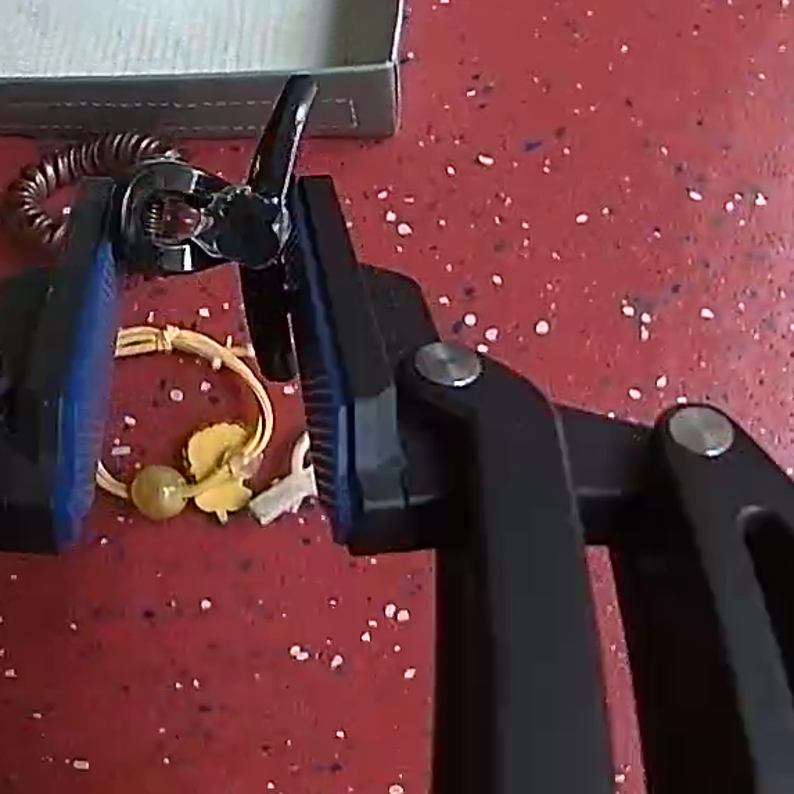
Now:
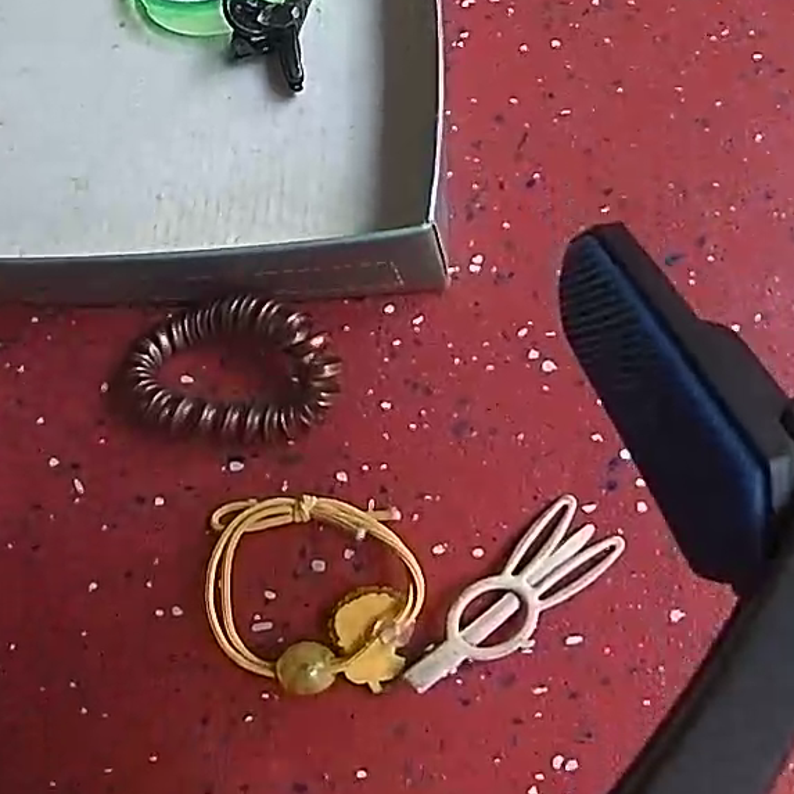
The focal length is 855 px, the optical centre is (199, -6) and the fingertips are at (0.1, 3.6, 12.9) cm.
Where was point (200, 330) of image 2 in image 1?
[85, 164]
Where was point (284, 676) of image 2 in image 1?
[138, 498]
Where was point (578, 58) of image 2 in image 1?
out of view
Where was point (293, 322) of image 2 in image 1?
[168, 161]
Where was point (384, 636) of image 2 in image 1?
[232, 466]
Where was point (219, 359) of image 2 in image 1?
[100, 193]
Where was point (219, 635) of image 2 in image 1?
[81, 455]
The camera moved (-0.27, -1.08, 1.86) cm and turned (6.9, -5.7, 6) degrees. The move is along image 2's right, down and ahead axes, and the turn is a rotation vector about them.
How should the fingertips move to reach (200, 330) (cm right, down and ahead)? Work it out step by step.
Match in image 1: (85, 164)
Lens distortion: too large to triangulate
Depth: about 21.6 cm
Right of the camera: about 0.0 cm
Down from the camera: about 9.0 cm
Offset = (right, down, depth) - fingertips = (0.0, 9.0, 21.6) - (0.1, 3.6, 12.9) = (-0.1, 5.4, 8.7) cm
Would closing now pinch that exact spot? no
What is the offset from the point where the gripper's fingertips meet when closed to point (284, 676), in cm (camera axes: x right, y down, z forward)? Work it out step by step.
Match in image 1: (138, 498)
Lens distortion: too large to triangulate
Depth: about 14.2 cm
Right of the camera: about 1.9 cm
Down from the camera: about 15.0 cm
Offset = (right, down, depth) - fingertips = (1.9, 15.0, 14.2) - (0.1, 3.6, 12.9) = (1.8, 11.4, 1.3) cm
Would closing now pinch that exact spot? no
